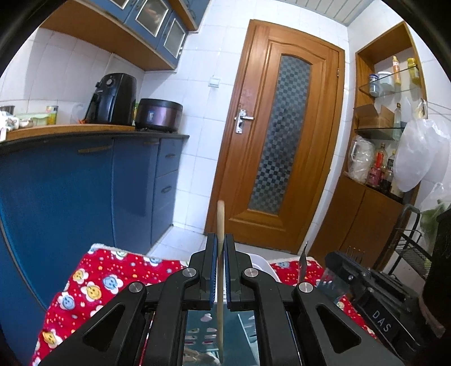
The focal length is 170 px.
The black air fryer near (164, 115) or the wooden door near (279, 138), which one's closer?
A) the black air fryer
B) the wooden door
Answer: A)
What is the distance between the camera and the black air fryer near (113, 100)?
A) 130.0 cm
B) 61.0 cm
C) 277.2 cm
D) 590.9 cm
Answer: B)
